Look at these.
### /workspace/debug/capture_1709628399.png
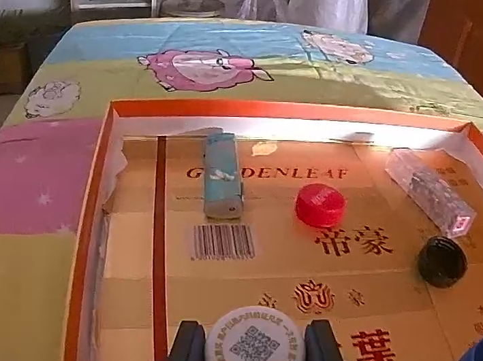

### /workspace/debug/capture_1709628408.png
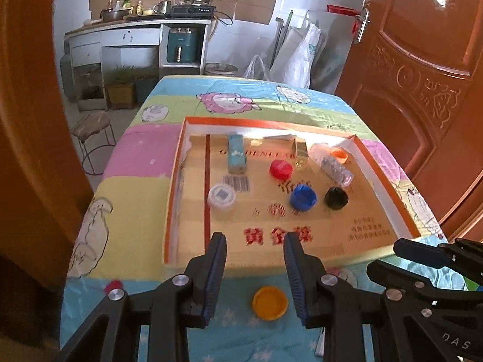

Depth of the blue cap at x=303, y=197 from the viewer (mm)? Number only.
250
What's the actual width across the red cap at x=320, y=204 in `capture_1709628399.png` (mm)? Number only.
31
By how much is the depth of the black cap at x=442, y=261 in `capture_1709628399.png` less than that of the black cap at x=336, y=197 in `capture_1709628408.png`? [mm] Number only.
37
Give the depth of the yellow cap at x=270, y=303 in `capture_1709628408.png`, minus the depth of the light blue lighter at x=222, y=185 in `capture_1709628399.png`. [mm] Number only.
-76
